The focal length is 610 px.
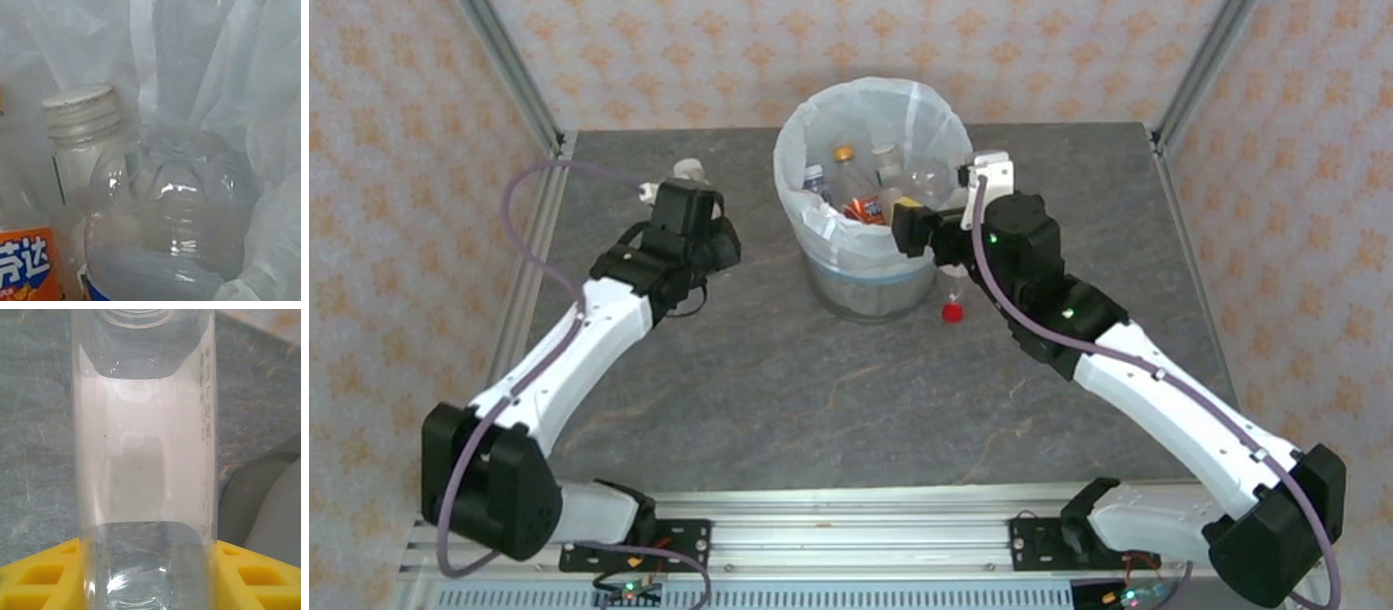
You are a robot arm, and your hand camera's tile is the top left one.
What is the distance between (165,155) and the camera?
28.3 cm

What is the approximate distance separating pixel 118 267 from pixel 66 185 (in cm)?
7.4

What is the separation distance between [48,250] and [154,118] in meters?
0.089

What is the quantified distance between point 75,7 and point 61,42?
0.076ft

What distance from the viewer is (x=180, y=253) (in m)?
0.257

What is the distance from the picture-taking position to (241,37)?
9.26 inches

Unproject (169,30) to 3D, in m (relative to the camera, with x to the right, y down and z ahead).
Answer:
(0.008, -0.053, 0.272)

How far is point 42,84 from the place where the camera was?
32.1 centimetres

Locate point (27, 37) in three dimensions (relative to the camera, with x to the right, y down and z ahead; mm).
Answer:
(-63, -58, 303)

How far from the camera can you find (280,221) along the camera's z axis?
14.8 cm

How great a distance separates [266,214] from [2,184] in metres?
0.200

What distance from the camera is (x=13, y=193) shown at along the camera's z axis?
0.322 m

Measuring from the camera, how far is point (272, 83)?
0.675 ft

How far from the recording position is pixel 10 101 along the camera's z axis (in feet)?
1.078

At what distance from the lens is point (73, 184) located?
1.042ft

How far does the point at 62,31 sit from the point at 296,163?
16.7 cm

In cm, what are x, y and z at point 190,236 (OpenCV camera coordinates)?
(1.5, 3.5, 25.8)
